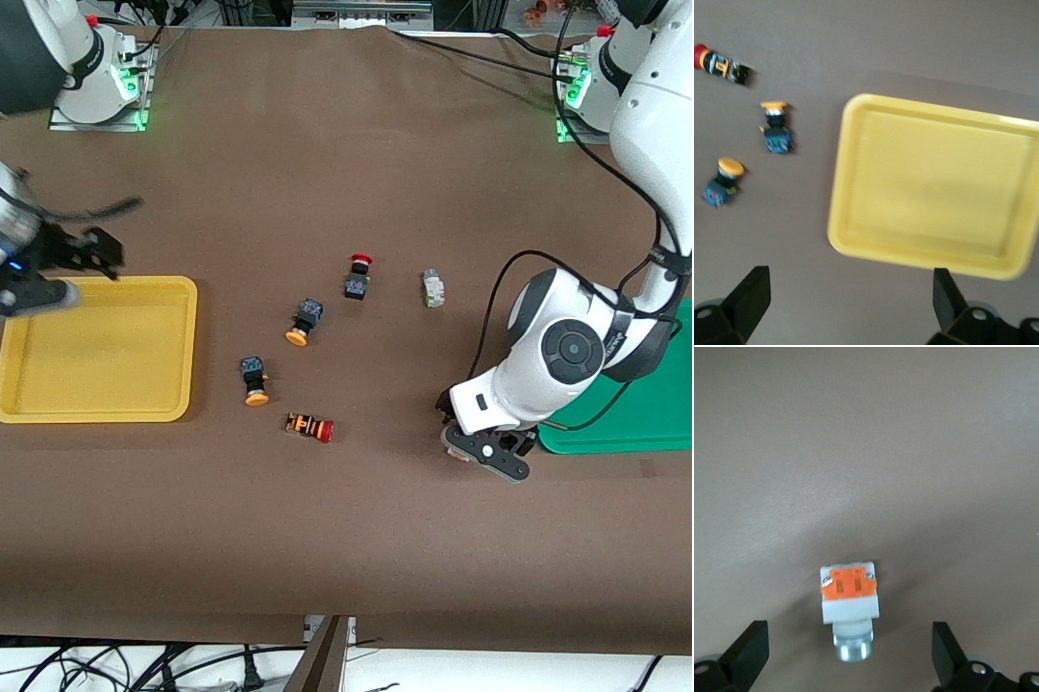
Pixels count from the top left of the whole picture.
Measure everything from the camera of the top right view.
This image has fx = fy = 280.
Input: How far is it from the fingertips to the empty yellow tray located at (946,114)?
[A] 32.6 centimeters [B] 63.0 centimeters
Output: A
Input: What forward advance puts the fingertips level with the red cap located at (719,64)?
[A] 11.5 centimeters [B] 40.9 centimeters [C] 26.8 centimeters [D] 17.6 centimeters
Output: C
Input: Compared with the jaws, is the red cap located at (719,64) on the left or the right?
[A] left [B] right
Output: A
